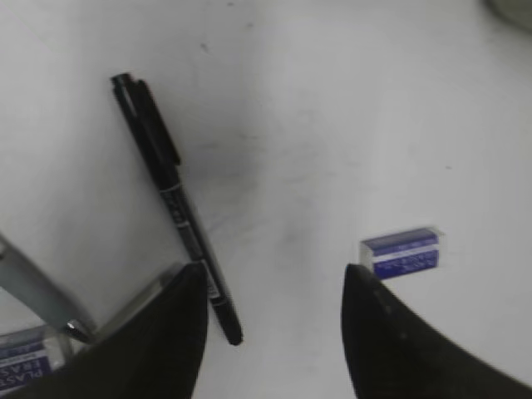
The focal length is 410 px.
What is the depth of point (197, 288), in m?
0.102
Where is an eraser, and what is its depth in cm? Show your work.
Location: (405, 253)
Edge pixels: (360, 262), (440, 245)
Size in the image = sqrt((440 - 360)**2 + (262 - 245)**2) = 82 px
Real size ~ 4.8 cm
Distance = focal length * real size / size in the image = 410 * 4.8 / 82 = 24.0 cm
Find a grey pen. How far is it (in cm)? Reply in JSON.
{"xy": [22, 280], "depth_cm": 16.6}
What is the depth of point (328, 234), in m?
0.219
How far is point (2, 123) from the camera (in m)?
0.158
